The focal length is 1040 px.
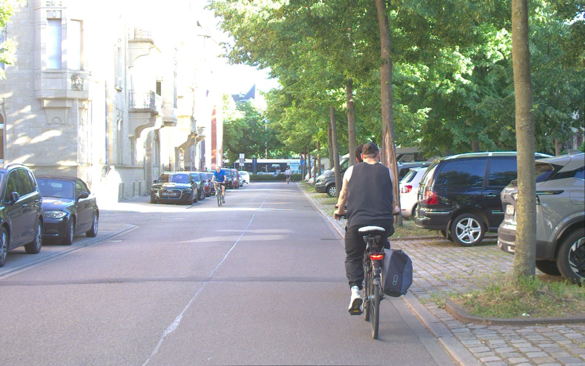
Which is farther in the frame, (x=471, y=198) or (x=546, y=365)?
(x=471, y=198)

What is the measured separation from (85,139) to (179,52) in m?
22.2

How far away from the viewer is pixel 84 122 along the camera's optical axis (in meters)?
41.3

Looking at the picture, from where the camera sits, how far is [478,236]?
1950 centimetres

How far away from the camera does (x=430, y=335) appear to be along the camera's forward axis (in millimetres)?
9354

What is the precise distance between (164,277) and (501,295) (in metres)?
5.29

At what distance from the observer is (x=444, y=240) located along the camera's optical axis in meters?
21.3

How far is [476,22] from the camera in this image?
20840 mm

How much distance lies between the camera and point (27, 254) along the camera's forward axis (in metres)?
18.9

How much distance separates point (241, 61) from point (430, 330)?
534 inches

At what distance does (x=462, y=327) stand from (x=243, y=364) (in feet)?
8.61

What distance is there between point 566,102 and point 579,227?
2007 centimetres

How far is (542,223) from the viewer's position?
1236cm

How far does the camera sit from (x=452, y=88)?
4094cm

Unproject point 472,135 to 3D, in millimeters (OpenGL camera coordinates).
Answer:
(7417, 1784, -42677)

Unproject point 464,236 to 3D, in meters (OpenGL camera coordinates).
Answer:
(3.27, -1.07, -19.65)

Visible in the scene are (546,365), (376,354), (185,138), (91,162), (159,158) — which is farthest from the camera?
(185,138)

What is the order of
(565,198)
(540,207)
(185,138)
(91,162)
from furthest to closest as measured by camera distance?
(185,138) > (91,162) > (565,198) > (540,207)

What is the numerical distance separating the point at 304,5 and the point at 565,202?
35.6ft

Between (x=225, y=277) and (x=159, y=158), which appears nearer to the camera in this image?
(x=225, y=277)

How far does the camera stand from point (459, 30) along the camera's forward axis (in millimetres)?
22268

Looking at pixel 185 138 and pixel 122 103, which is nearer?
pixel 122 103

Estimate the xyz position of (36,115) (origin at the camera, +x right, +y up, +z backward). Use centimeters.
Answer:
(-1005, 251, -4127)
